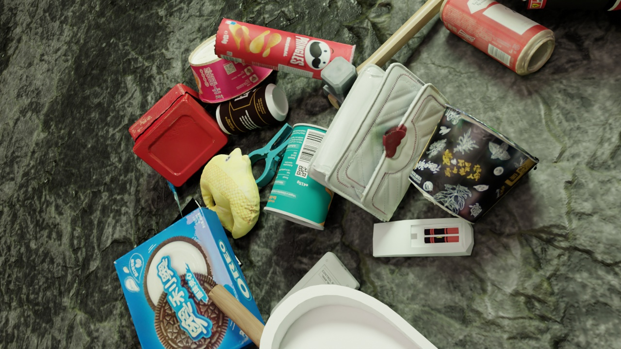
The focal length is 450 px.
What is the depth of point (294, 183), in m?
0.664
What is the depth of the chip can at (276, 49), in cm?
76.9
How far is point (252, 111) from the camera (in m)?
0.815
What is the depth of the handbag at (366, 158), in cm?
64.2
